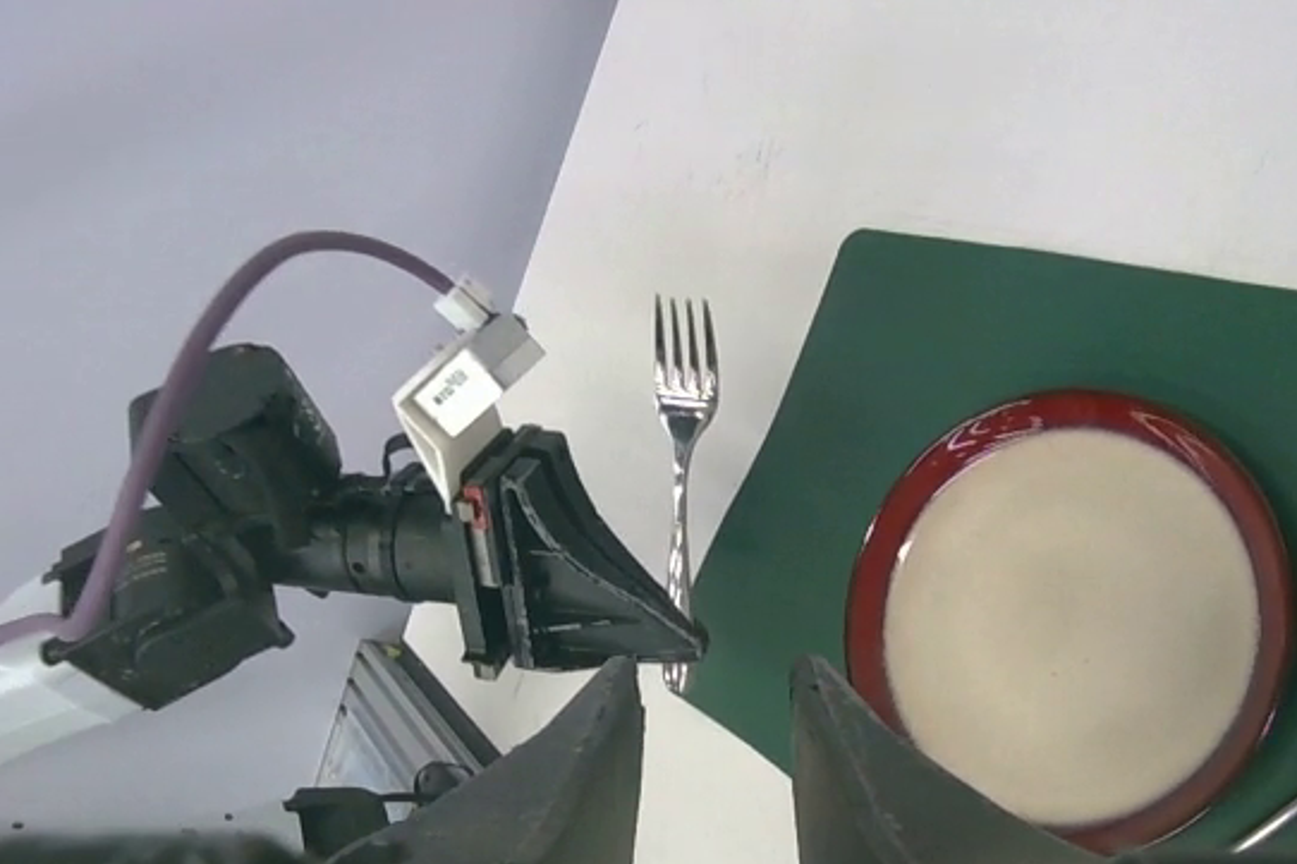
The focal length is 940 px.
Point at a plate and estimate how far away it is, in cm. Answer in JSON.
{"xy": [1070, 606], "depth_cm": 39.8}
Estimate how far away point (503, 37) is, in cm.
81.1
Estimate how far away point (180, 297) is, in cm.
73.5
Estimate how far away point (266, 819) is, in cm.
63.2
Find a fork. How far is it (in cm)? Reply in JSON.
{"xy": [692, 379], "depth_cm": 39.4}
